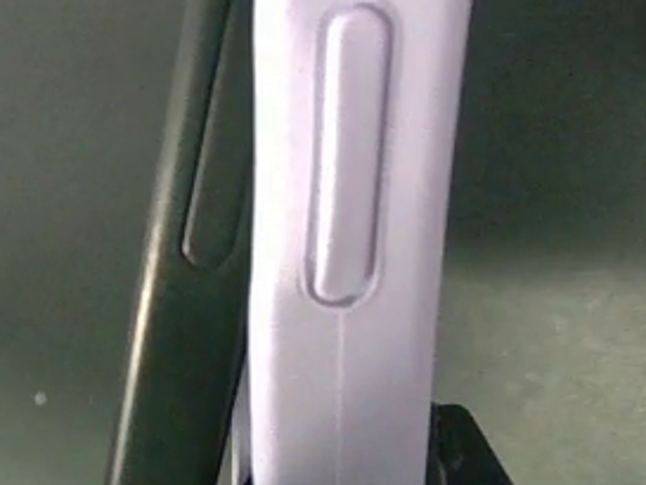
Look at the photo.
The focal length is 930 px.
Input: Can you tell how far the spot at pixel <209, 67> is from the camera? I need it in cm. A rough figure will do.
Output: 8 centimetres.
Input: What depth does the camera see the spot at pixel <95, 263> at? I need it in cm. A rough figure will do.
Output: 24 centimetres.
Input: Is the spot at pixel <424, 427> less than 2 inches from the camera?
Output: Nope.
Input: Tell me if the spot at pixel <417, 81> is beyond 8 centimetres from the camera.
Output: Nope.
